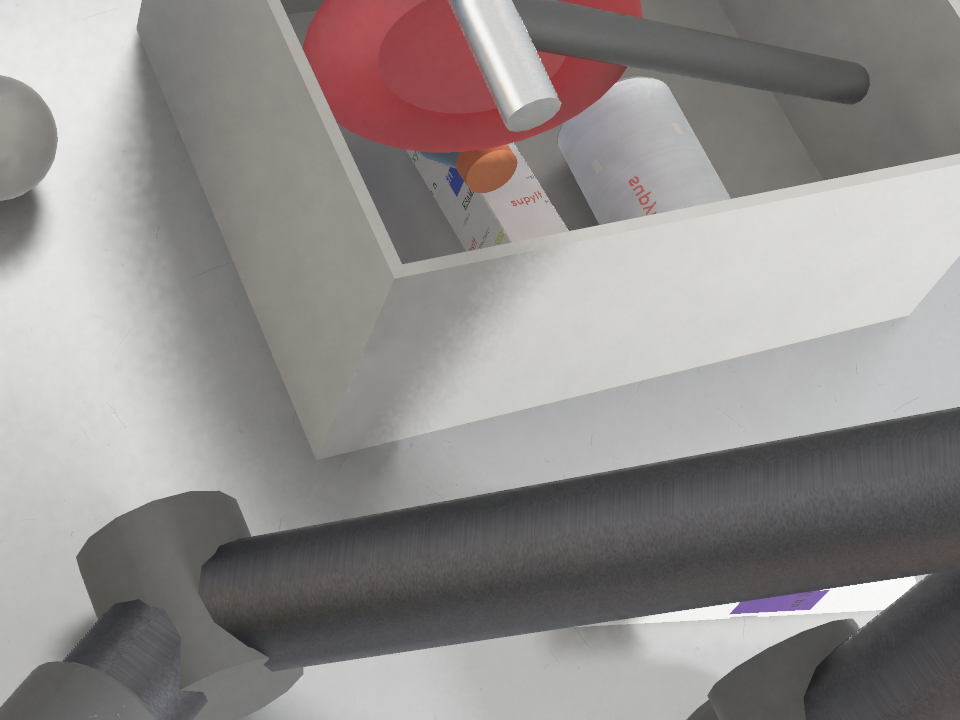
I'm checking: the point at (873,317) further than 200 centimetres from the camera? No
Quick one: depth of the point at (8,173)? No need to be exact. 96 centimetres
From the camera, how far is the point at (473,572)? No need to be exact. 76 centimetres
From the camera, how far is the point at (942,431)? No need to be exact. 70 centimetres
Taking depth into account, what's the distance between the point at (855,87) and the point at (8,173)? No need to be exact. 48 centimetres
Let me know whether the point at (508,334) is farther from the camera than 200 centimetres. No
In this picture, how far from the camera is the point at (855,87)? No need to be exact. 108 centimetres
